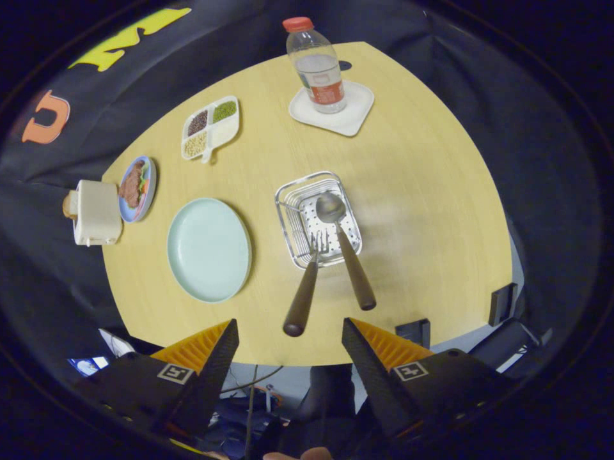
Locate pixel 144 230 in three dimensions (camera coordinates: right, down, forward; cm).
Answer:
(-42.5, 0.1, 41.8)

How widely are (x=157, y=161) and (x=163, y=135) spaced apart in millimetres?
108

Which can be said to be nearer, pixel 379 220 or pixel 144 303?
pixel 379 220

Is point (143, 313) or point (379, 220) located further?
point (143, 313)

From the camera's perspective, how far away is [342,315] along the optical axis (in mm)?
284

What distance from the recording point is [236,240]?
1.088 ft

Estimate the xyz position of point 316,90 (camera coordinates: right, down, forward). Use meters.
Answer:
(0.018, -0.233, 0.231)

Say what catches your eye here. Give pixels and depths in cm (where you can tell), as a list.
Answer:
- red cap (297, 25)
- round pale mint-green plate (209, 248): 34.8 cm
- round pale wooden table (424, 211): 26.4 cm
- white toaster (96, 212)
- white square coaster (357, 108): 28.9 cm
- dark brown wooden handle (307, 284)

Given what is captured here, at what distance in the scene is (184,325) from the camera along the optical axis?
372mm

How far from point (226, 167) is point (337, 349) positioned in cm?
42.4

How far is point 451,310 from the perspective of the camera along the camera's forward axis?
23.8 cm

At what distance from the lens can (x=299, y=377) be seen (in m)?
0.952

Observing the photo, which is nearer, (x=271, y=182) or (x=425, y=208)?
(x=425, y=208)

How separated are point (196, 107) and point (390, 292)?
65.9 cm

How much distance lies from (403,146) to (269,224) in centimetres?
26.2

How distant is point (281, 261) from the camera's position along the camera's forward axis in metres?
0.314

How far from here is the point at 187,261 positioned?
0.361m

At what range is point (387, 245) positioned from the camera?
275 mm
